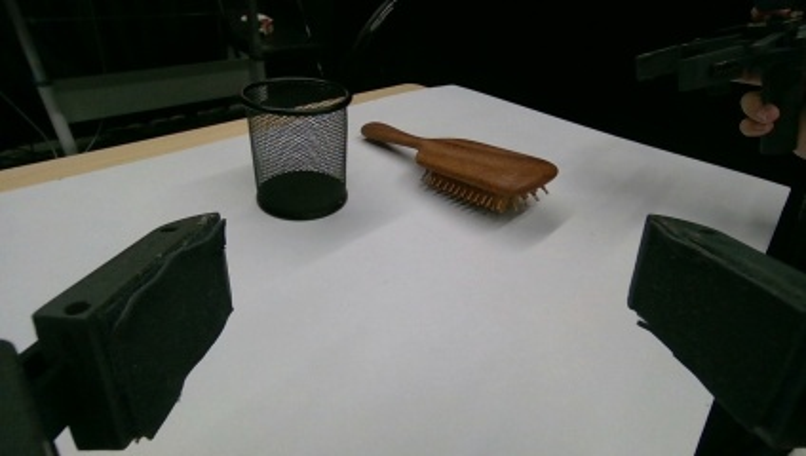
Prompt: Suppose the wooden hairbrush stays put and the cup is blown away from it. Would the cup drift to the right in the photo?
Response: No

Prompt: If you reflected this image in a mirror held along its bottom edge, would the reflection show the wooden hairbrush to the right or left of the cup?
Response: Right

